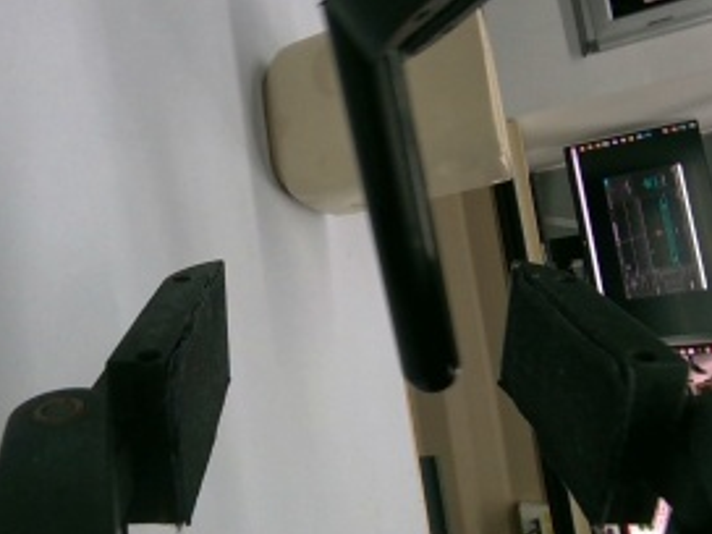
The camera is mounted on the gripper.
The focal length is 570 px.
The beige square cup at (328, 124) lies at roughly 263mm from the camera.
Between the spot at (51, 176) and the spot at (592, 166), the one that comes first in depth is the spot at (51, 176).
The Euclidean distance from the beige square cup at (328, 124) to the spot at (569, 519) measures 1031mm.
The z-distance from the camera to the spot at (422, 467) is 1482mm.
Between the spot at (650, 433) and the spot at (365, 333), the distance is 309mm.
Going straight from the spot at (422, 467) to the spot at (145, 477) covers 1513mm.
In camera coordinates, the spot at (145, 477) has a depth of 65mm.
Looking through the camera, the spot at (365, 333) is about 380mm away.
